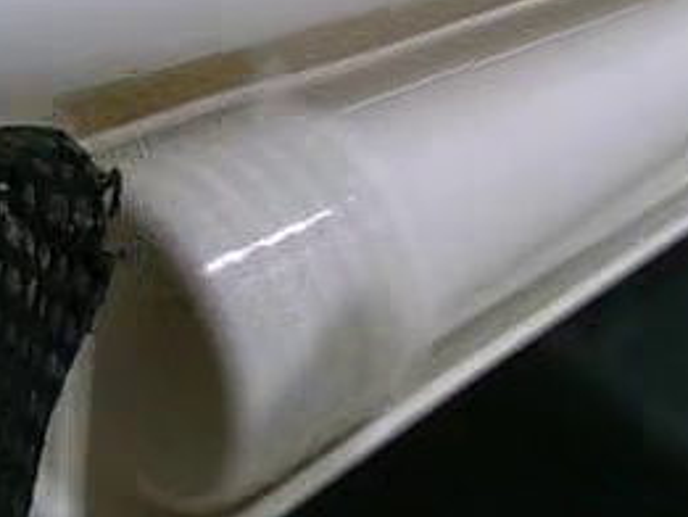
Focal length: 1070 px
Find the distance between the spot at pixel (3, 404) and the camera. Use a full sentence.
The spot at pixel (3, 404) sits 8 cm from the camera.
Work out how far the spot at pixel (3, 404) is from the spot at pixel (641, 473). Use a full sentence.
The direct distance between the spot at pixel (3, 404) and the spot at pixel (641, 473) works out to 18 cm.
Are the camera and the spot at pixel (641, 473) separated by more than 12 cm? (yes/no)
yes
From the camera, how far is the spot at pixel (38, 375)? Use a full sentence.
From the lens, the spot at pixel (38, 375) is about 9 cm away.
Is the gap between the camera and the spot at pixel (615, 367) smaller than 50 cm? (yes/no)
yes
